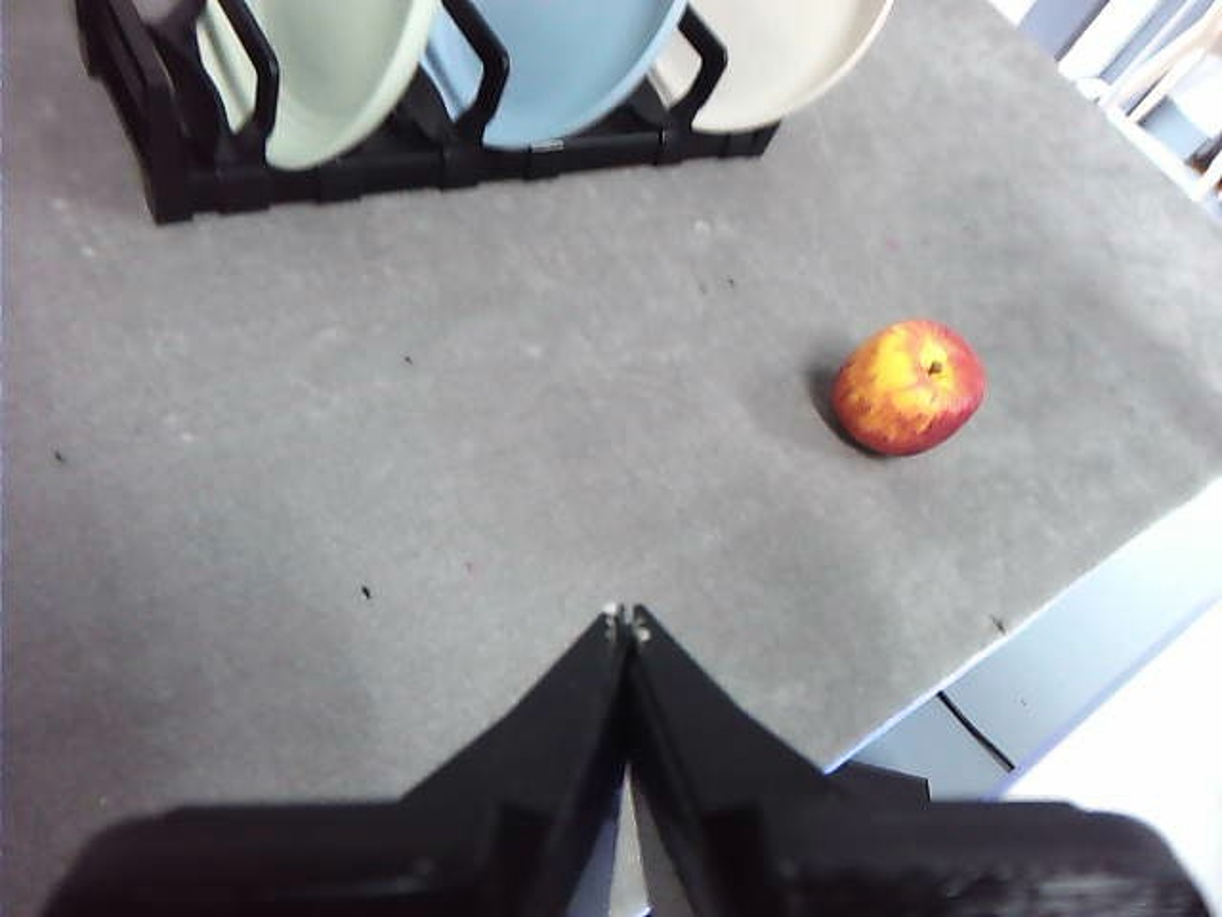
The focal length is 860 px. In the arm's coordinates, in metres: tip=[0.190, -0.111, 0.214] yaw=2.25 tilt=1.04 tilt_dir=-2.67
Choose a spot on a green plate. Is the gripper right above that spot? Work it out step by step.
Green plate: at (325, 67)
Where the gripper would land: (419, 901)
Error right in the picture ≈ -0.104 m
Error up in the picture ≈ 0.347 m
Picture right, in the arm's axes = (cos(yaw), sin(yaw)) = (cos(2.25), sin(2.25)) = (-0.628, 0.778)
Picture up, in the arm's axes = (-sin(yaw), cos(yaw)) = (-0.778, -0.628)
Move = error right × picture right + error up × picture up = -0.104 × (-0.628, 0.778) + 0.347 × (-0.778, -0.628) = (-0.205, -0.299) m
New position = tip + move = (0.190, -0.111) + (-0.205, -0.299) = (-0.015, -0.410) m
Distance to move = √((-0.205)² + (-0.299)²) = 0.363 m
Lined up (within 0.02 m)? 0.363 ≥ 0.02, so no
